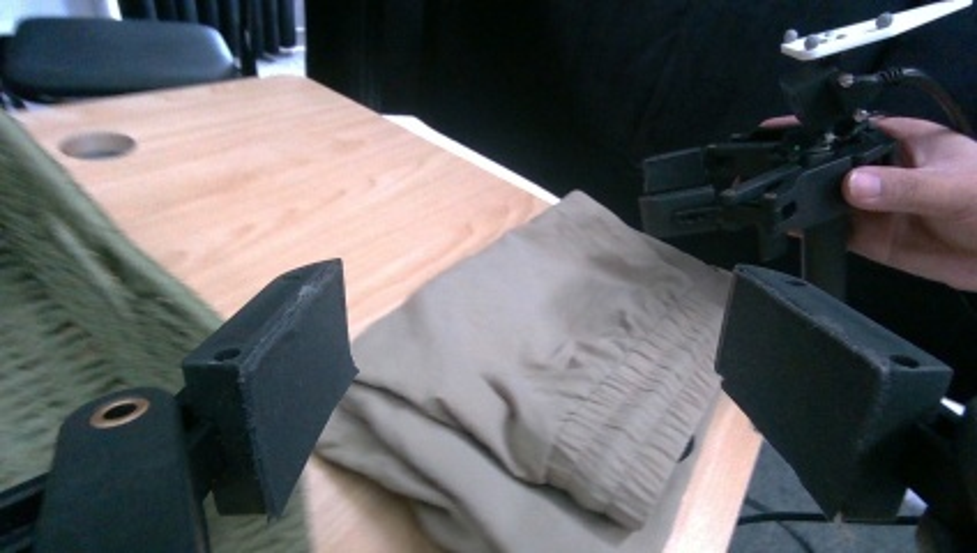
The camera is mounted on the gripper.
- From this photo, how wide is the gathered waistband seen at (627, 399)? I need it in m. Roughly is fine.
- ~0.05 m
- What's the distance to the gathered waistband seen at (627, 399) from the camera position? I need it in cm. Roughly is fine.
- ~25 cm
